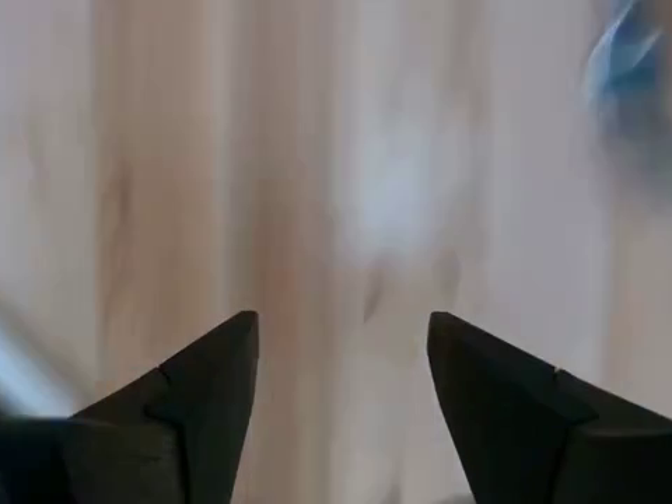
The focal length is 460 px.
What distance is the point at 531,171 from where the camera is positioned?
0.16m

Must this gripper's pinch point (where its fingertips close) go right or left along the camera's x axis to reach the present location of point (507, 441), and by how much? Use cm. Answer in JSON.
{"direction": "right", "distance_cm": 2.6}

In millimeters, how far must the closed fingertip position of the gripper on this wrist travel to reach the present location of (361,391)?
59

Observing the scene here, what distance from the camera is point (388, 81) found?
0.511 ft

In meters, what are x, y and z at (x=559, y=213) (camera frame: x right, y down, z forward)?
(0.078, -0.013, 0.165)

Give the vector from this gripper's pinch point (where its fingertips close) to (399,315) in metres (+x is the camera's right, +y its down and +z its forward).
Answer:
(0.020, 0.003, 0.051)

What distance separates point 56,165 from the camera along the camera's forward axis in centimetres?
14.2

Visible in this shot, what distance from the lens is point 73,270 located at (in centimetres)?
14.5

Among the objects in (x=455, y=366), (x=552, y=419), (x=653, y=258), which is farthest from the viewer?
(x=653, y=258)

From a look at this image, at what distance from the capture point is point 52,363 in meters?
0.14

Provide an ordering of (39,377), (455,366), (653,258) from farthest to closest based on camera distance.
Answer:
(653,258)
(39,377)
(455,366)

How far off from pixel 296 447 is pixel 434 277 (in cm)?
7.7

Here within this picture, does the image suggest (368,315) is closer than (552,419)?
No

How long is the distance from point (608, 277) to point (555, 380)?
0.370 ft

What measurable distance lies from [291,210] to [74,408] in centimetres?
9.9

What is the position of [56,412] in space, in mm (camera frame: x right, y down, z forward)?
(-93, 53, 143)

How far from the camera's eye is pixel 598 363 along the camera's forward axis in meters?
0.17

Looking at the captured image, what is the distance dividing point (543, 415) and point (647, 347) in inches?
5.25

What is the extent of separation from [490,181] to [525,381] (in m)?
0.10

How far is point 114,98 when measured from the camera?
0.14 meters

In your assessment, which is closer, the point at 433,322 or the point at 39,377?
the point at 433,322

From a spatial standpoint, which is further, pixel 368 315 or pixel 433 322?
pixel 368 315

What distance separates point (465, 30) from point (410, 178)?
0.177ft

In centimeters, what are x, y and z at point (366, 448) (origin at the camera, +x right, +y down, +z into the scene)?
(1.0, 7.0, 16.1)

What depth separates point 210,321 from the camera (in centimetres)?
15.2

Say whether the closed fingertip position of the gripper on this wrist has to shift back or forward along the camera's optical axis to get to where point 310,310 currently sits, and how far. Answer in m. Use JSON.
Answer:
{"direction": "forward", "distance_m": 0.047}

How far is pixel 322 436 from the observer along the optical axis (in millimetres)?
160
